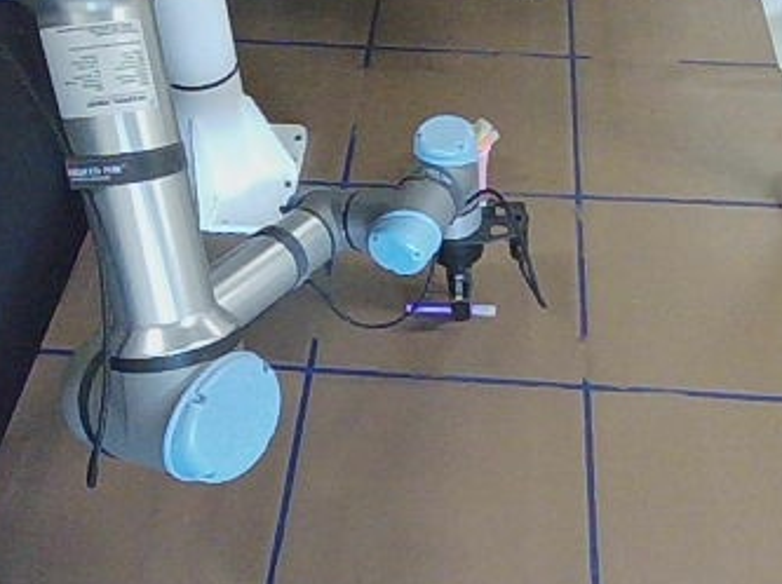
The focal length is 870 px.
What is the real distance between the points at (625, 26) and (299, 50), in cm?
66.0
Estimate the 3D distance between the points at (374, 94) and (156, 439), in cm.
109.5
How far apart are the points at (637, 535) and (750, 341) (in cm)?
38.5
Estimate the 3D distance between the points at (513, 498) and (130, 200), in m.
0.648
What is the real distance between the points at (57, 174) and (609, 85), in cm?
124.1
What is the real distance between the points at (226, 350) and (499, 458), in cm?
53.2
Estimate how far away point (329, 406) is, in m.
1.217
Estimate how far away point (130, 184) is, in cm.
65.7
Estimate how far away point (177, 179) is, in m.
0.677
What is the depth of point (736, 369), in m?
1.259
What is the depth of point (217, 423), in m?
0.715
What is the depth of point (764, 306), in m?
1.328
